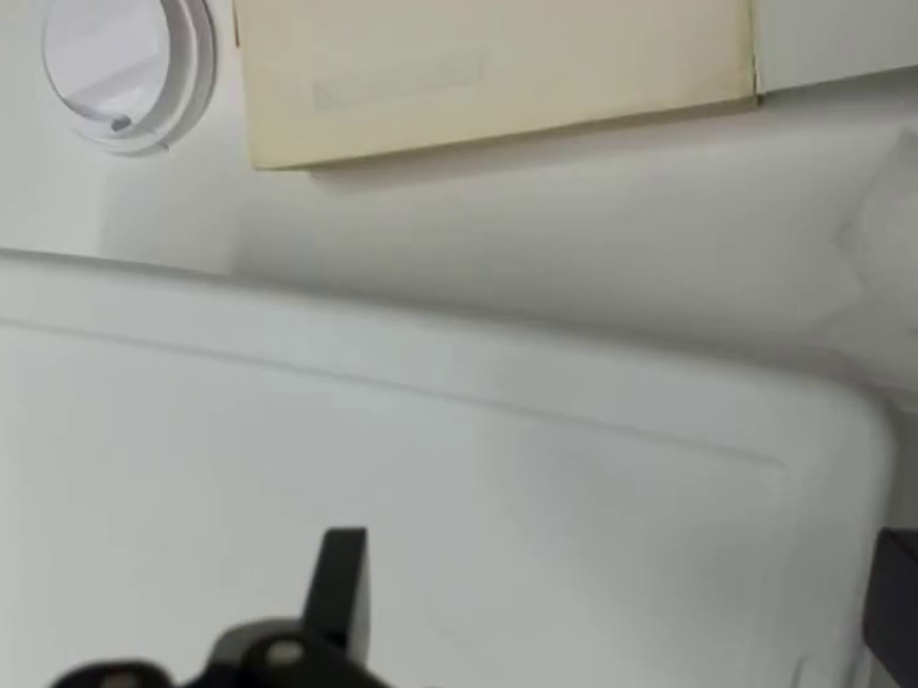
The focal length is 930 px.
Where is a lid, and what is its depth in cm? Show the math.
Pixel: (125, 46)
Opposite edges: (47, 76), (214, 76)
Apparent span = 214 - 47 = 167 px
Physical span ≈ 7.6 cm
Depth = focal length · physical span / apparent span = 930 · 7.6 / 167 = 42.3 cm
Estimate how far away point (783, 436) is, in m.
0.229
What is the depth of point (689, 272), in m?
0.343
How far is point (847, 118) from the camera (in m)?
0.314
